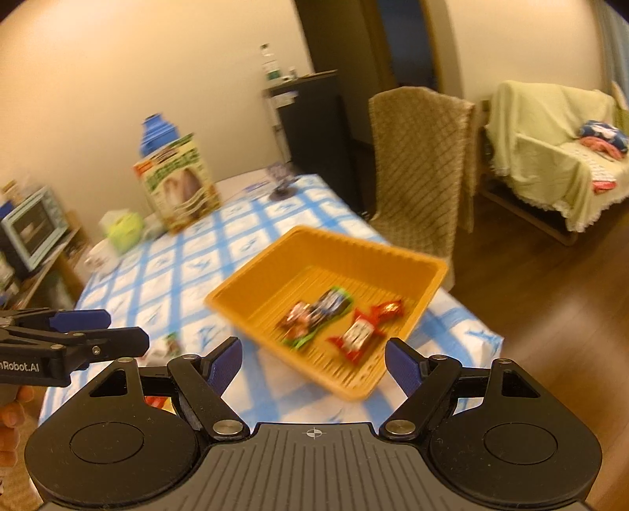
> I'm trying to tell which is farther from the camera, the box at (x=179, y=185) or the chair at (x=420, y=165).
The chair
> Please estimate how far the point at (x=318, y=99) lies from the chair at (x=420, y=165).
53.2 cm
> I'd like the distance from the camera to the point at (x=211, y=270).
59.1 cm
> From the camera's viewpoint, is the worktop at (x=188, y=251) closer in than the basket at (x=251, y=275)?
Nope
> Depth of the point at (x=85, y=244) from the viewer?
128.8 cm
> Of the two, the point at (x=411, y=81) and the point at (x=318, y=99), which one is farther back?
The point at (x=411, y=81)
> depth from camera for the point at (x=197, y=49)
102.4 cm
> What distance is the point at (x=544, y=134) from the camera at?
141.9 cm
